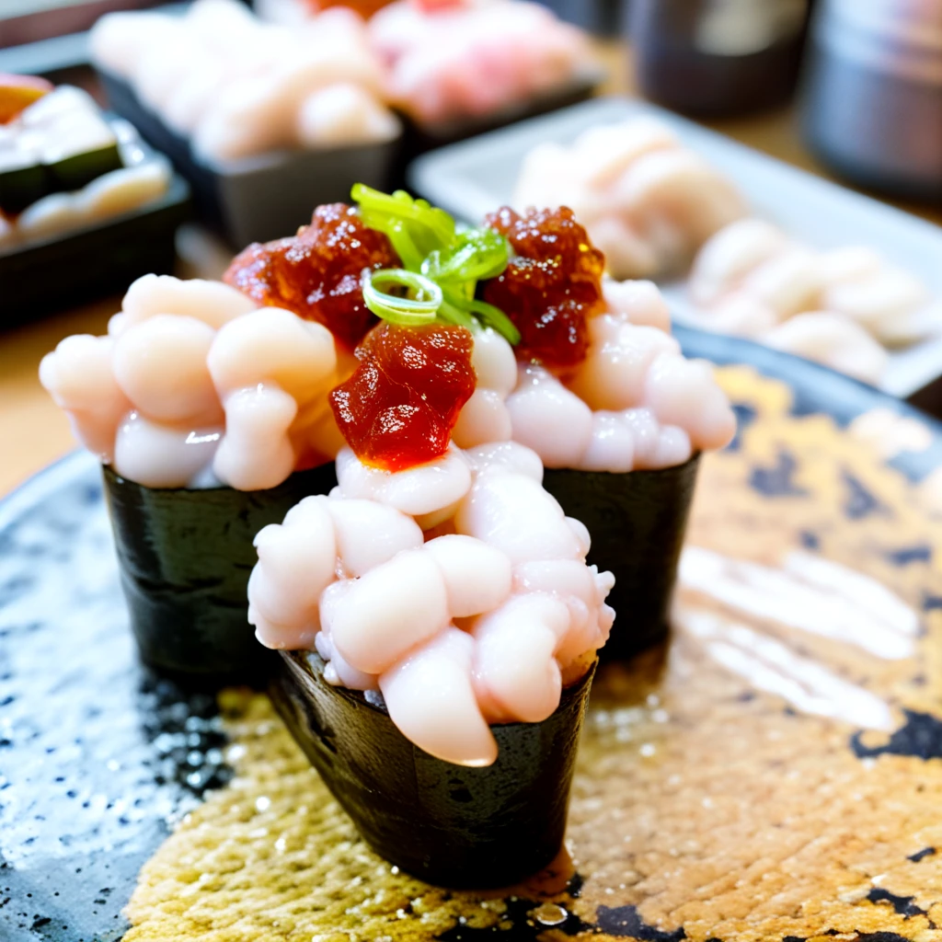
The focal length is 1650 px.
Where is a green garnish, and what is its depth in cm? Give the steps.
Location: (432, 264)
Opposite edges: (351, 192), (519, 341)
Size in pixels = √((519 - 351)² + (341 - 192)²) = 225 px
Real size ≈ 2.8 cm
Distance = focal length · real size / size in pixels = 1650 · 2.8 / 225 = 20.5 cm
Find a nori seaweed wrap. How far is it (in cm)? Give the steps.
Location: (434, 789)
Opposite edges: (273, 699), (564, 829)
Size in pixels = √((564 - 273)² + (829 - 699)²) = 319 px
Real size ≈ 3.7 cm
Distance = focal length · real size / size in pixels = 1650 · 3.7 / 319 = 19.1 cm
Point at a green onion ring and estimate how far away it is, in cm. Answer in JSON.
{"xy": [401, 304], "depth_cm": 19.8}
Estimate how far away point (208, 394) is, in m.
0.200
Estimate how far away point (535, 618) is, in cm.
17.4
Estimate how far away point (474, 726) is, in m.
0.170
